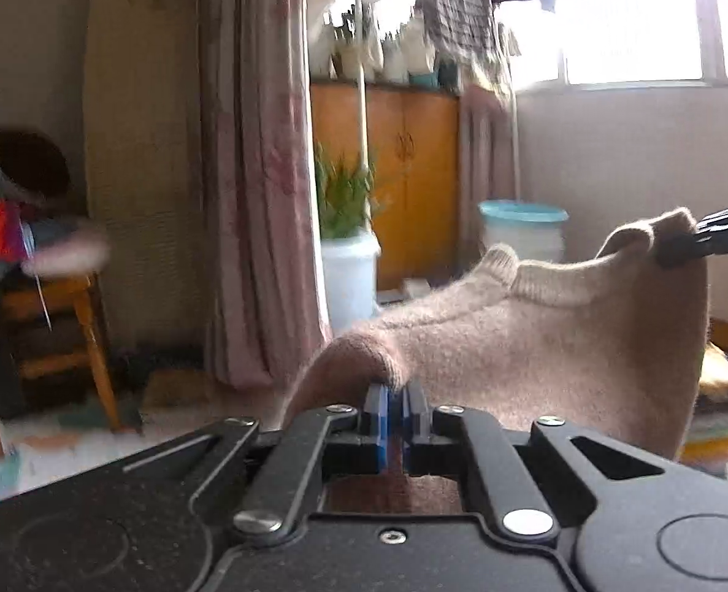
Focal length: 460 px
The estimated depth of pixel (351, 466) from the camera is 10 cm.
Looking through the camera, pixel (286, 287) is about 100 cm away.
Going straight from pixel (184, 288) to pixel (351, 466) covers 150 cm.
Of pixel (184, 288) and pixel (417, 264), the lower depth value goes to pixel (184, 288).
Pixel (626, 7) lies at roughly 141 cm from the camera.
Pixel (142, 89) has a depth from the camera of 126 cm.
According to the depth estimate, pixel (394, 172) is 201 cm from the camera.
